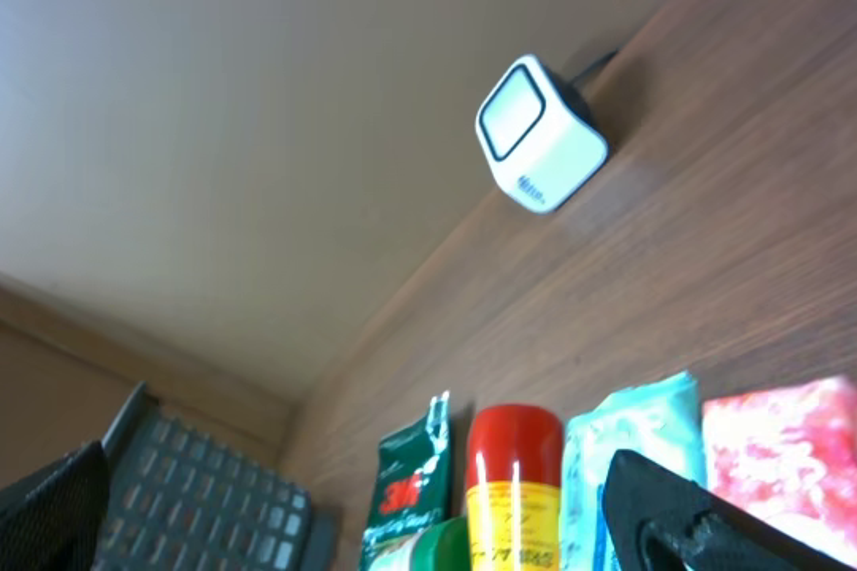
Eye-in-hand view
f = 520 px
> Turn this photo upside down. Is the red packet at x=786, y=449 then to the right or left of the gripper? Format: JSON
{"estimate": "left"}
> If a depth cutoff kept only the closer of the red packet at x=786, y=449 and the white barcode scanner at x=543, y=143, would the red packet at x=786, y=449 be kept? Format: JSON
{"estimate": "yes"}
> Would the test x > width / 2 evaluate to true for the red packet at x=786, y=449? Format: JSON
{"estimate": "yes"}
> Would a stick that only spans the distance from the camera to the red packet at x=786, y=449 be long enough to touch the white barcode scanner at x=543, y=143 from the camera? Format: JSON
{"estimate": "no"}
